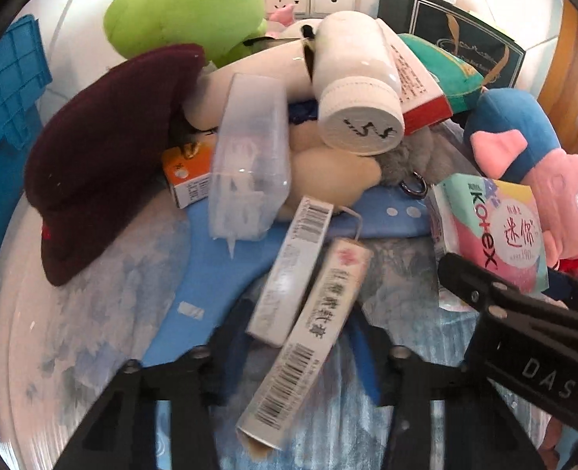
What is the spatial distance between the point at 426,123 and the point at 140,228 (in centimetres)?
21.5

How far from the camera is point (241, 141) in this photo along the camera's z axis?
3.60 inches

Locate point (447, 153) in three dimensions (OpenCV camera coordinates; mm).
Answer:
(146, -78, 181)

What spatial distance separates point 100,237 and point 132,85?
0.366 feet

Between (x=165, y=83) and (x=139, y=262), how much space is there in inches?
4.52

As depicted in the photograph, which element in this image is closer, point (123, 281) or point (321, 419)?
point (321, 419)

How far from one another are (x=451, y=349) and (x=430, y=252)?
6.6cm

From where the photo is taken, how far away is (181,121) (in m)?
0.16

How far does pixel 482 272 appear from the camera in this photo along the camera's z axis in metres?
0.08

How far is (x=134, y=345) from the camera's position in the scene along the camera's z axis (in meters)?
0.11

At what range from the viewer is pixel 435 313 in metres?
0.12

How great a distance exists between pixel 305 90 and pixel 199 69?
68 mm

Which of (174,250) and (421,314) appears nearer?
(421,314)

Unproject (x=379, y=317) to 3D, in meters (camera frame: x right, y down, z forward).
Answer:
(0.049, 0.045, 0.121)

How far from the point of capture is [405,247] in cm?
14.5

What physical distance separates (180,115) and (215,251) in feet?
0.37

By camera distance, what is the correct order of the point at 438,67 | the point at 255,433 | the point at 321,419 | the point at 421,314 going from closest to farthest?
the point at 255,433 → the point at 321,419 → the point at 421,314 → the point at 438,67

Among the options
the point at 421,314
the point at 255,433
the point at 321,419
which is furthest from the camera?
the point at 421,314

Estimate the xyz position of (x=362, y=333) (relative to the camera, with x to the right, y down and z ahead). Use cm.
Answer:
(2.9, 3.9, 8.6)

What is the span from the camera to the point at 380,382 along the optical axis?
0.06m

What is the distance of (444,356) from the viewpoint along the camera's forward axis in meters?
0.10

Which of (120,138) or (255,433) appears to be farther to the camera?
(120,138)

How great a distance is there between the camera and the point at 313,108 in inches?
5.60
